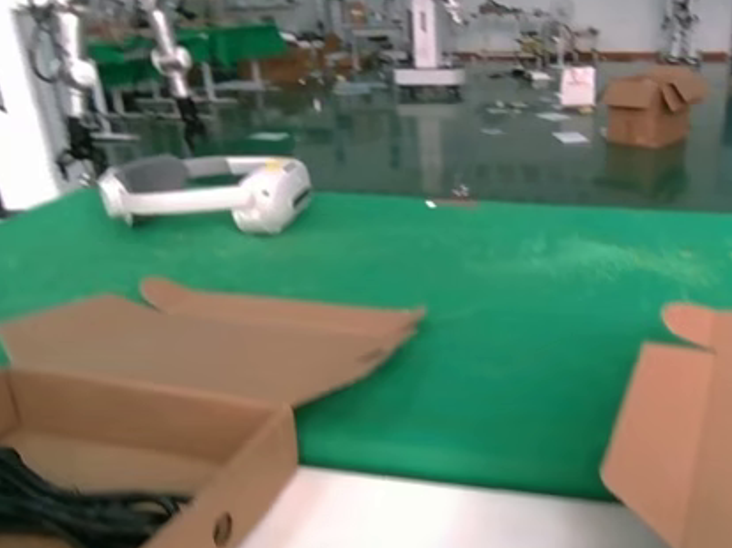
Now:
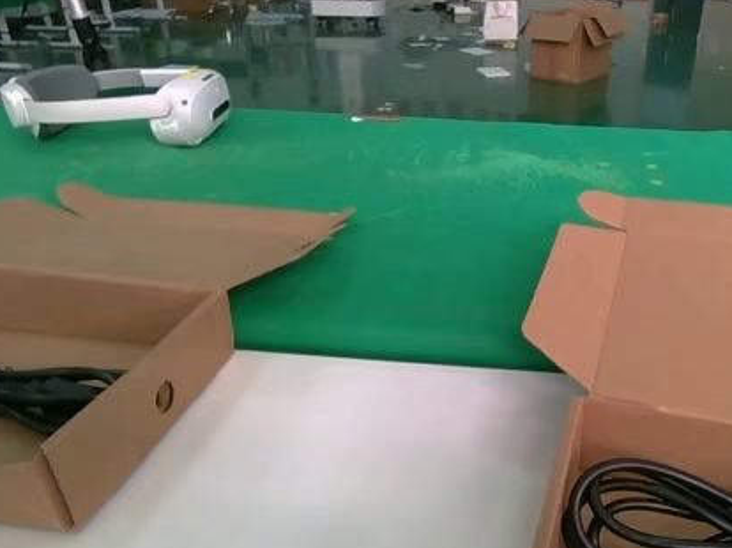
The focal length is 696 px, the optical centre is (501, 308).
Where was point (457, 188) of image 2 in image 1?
[532, 281]
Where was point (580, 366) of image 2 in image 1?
[667, 523]
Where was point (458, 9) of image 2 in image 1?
[536, 75]
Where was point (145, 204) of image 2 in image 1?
[223, 298]
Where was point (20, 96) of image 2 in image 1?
[115, 187]
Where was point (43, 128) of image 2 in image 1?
[135, 217]
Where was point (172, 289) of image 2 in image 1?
[239, 404]
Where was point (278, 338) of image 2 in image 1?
[343, 457]
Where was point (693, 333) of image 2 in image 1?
out of view
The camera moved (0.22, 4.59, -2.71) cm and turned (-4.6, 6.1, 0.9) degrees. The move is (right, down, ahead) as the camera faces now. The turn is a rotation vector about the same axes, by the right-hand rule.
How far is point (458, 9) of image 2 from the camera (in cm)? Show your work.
In image 1: (536, 75)
Lens distortion: small
Without the rotation = (536, 75) rotated by (4.6, -6.1, -0.9) degrees = (457, 11)
Parallax in y = 11 - 9 = 2 px, too small to triangulate
Depth ~ 662.2 cm
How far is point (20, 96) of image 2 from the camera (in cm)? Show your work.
In image 1: (115, 187)
Lens distortion: too large to triangulate
Depth ~ 83.6 cm
